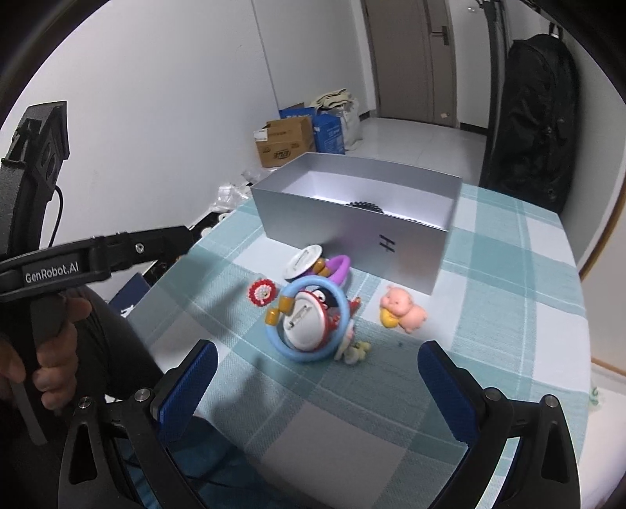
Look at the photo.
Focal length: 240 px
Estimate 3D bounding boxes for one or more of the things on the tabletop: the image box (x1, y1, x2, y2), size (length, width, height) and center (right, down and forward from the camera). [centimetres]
1. pink pig figurine: [380, 285, 428, 334], [3.3, 2.2, 2.1], [6.1, 4.0, 15.5] cm
2. purple ring: [326, 255, 351, 286], [3.7, 1.7, 3.1], [2.0, 1.6, 18.4] cm

